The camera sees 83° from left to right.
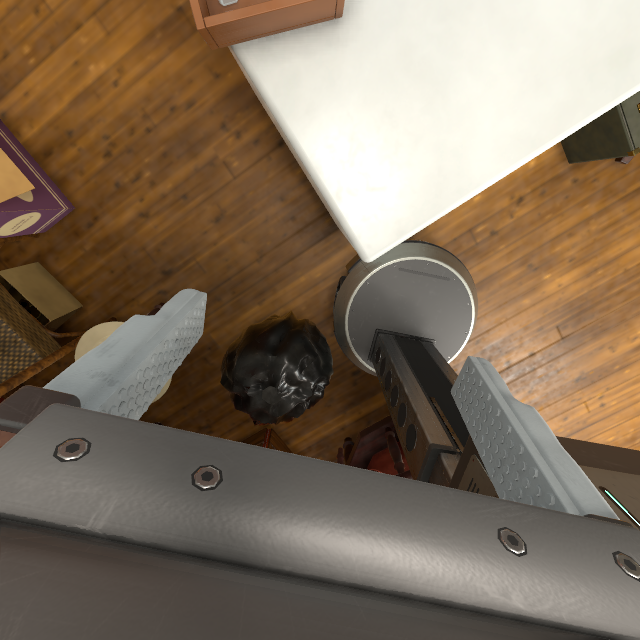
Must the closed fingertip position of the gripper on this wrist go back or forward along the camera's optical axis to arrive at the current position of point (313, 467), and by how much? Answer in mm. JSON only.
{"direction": "back", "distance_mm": 90}

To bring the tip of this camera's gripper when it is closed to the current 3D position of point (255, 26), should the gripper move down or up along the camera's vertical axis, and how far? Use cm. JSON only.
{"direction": "up", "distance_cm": 41.5}

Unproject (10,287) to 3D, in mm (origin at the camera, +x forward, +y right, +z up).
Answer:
(1497, -1297, 136)

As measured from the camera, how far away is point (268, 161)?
136.3cm

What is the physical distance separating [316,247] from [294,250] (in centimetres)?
9.2

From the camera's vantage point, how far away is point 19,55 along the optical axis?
124.1cm

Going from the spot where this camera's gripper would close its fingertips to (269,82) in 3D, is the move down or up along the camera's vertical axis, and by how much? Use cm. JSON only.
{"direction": "up", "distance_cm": 37.5}

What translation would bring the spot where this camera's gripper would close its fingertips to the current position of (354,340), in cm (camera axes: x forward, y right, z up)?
(118.3, 12.3, -6.6)

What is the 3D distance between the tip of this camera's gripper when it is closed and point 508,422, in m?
0.070

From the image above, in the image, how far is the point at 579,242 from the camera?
148.1 centimetres

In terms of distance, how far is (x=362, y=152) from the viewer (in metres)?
0.583

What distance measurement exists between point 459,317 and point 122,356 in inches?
52.78

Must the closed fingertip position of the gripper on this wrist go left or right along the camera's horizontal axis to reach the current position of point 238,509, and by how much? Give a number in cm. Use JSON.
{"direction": "left", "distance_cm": 1.8}

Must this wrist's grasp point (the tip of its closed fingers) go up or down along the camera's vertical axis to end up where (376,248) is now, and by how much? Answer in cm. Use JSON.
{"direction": "up", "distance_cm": 13.7}

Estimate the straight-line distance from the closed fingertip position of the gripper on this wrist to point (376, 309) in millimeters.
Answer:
1162

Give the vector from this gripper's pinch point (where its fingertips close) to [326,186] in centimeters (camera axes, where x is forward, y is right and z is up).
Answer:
(44.7, 0.5, 23.4)

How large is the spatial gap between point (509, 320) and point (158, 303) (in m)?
1.543

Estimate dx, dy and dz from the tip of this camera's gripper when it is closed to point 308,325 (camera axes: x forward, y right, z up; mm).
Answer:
(1215, -50, -11)

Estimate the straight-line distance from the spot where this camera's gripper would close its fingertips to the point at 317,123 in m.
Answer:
0.526

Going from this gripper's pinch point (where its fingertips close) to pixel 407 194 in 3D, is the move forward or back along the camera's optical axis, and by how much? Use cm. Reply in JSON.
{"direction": "forward", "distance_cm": 45.3}
